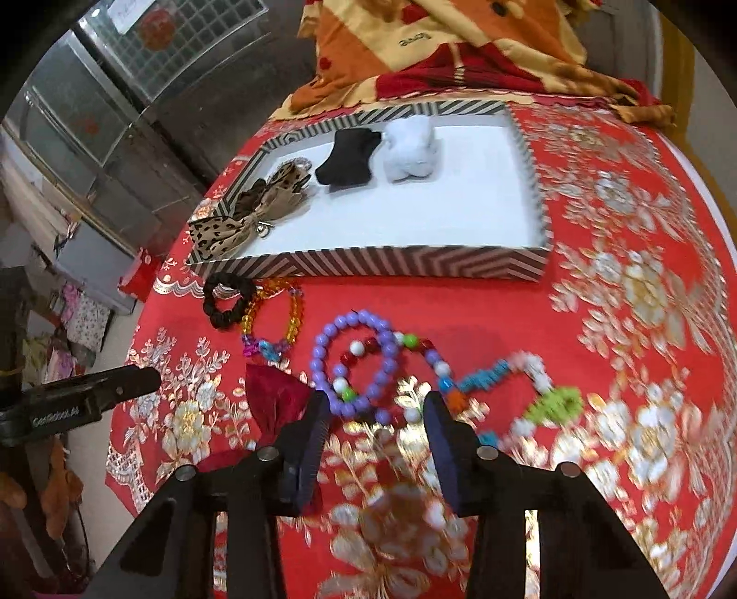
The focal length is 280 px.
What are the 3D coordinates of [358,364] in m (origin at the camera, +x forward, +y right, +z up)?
(0.187, -0.009, -0.025)

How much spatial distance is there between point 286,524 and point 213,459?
3.05 inches

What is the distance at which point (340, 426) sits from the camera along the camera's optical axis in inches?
6.87

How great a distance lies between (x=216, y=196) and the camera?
0.373 meters

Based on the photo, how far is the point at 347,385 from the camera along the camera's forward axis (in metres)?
0.179

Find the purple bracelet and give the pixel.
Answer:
(355, 364)

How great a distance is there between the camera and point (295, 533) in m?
0.151

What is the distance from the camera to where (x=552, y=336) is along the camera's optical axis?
0.154m

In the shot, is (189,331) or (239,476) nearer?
(239,476)

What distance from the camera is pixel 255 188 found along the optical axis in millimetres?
284

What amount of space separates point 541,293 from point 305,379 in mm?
175

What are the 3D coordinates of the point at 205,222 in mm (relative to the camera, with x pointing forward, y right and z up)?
(251, -177, 112)

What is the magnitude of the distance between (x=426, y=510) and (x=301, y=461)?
0.344ft

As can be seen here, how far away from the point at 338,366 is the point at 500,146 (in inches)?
10.67

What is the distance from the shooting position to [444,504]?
0.446 ft

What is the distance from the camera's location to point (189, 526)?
0.147 feet

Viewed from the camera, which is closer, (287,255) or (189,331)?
(287,255)

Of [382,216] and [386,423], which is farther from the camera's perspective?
[382,216]

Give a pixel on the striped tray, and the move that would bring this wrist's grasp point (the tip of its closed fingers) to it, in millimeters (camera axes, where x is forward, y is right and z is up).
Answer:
(369, 267), offset (70, -3, 78)
